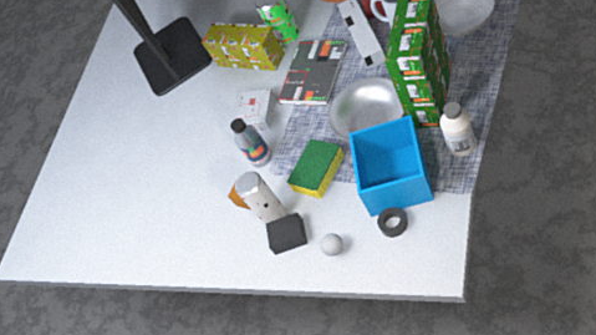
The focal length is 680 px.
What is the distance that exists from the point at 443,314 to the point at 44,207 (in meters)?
1.12

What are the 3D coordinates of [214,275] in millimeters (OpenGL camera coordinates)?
(-163, -213, -1342)

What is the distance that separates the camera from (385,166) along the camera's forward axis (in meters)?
1.33

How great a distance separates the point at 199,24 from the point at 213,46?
0.698 feet

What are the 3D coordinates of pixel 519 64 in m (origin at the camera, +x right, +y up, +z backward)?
(0.768, 0.357, -2.353)

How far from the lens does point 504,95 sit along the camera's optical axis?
2304 millimetres

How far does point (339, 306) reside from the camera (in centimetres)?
209.7

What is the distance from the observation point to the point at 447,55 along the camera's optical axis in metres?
1.37

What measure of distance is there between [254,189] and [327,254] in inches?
7.04

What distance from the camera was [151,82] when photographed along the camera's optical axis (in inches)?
67.67

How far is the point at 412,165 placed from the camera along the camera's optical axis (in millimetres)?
1309

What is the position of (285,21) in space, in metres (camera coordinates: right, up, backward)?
(-0.027, 0.329, -1.575)

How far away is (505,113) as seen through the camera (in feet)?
7.42

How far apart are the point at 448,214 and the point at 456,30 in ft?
1.46

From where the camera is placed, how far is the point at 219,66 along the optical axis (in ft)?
5.49

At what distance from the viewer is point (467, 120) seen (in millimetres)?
1221
